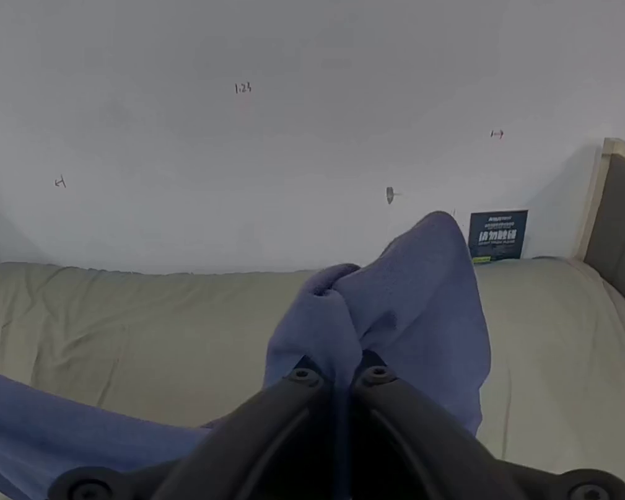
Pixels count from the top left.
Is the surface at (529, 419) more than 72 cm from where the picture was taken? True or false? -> False
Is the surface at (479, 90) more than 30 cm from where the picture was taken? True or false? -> True
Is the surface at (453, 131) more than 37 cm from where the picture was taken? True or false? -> True
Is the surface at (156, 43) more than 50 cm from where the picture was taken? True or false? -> True
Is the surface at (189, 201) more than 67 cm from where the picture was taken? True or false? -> True
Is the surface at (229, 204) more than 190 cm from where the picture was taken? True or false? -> False
